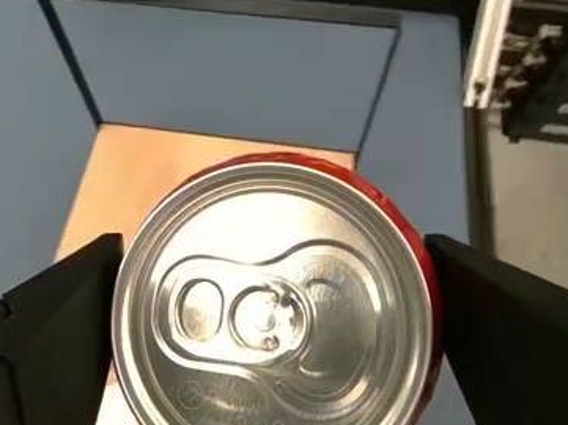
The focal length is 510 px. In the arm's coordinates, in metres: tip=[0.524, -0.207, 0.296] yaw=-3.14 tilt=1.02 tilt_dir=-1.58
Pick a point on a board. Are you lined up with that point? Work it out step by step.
Board: at (191, 151)
Going straight down, the gripper lands at: (275, 259)
Error right in the image ≈ -0.037 m
Error up in the image ≈ 0.214 m
Image right, in the arm's axes = (cos(yaw), sin(yaw)) = (cos(-3.14), sin(-3.14)) = (-1.000, -0.002)
Image up, in the arm's axes = (-sin(yaw), cos(yaw)) = (0.002, -1.000)
Move = error right × image right + error up × image up = -0.037 × (-1.000, -0.002) + 0.214 × (0.002, -1.000) = (0.037, -0.214) m
New position = tip + move = (0.524, -0.207) + (0.037, -0.214) = (0.561, -0.421) m
Distance to move = √(0.037² + (-0.214)²) = 0.217 m
Lined up (within 0.02 m)? 0.217 ≥ 0.02, so no
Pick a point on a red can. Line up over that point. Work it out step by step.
Red can: at (269, 307)
Going straight down, the gripper lands at: (275, 259)
Error right in the image ≈ -0.003 m
Error up in the image ≈ -0.017 m
Image right, in the arm's axes = (cos(yaw), sin(yaw)) = (cos(-3.14), sin(-3.14)) = (-1.000, -0.002)
Image up, in the arm's axes = (-sin(yaw), cos(yaw)) = (0.002, -1.000)
Move = error right × image right + error up × image up = -0.003 × (-1.000, -0.002) + (-0.017) × (0.002, -1.000) = (0.003, 0.017) m
New position = tip + move = (0.524, -0.207) + (0.003, 0.017) = (0.527, -0.190) m
Distance to move = √(0.003² + 0.017²) = 0.017 m
Lined up already (within 0.02 m)? 0.017 < 0.02, so yes
